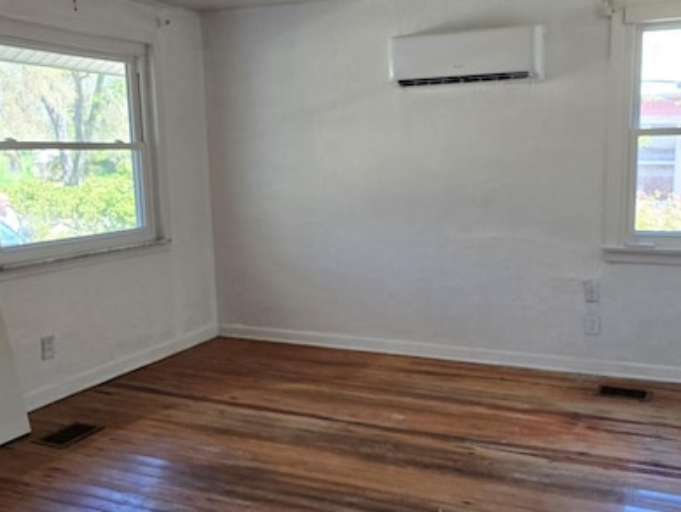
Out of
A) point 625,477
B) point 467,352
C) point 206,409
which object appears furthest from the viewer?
point 467,352

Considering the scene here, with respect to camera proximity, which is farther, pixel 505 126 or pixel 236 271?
pixel 236 271

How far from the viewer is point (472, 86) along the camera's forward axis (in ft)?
14.7

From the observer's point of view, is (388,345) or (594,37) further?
(388,345)

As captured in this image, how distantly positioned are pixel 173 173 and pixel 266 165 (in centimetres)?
63

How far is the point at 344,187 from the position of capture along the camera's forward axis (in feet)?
16.3

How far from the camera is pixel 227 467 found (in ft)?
10.6

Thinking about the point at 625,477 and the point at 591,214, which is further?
the point at 591,214

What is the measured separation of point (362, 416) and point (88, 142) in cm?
229

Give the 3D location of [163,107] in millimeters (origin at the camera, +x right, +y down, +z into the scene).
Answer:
(-1160, -973, 4921)

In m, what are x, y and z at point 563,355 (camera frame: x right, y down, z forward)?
(1.37, 0.61, 4.46)

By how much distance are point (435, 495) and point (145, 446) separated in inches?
56.7

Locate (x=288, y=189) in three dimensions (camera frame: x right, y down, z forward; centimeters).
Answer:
(-35, -46, 515)

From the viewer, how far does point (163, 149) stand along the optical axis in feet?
16.2

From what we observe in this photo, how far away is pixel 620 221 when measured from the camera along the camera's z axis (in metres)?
4.21

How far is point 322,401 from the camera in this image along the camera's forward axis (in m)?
4.07

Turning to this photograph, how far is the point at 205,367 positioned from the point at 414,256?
1.54 m

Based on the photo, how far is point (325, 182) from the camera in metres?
5.02

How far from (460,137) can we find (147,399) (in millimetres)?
2430

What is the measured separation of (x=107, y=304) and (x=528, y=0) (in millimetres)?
3093

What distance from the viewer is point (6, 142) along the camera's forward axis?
389cm

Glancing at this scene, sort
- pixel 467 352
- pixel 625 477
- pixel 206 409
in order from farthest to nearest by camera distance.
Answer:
pixel 467 352
pixel 206 409
pixel 625 477

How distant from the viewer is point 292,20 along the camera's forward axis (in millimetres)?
4944
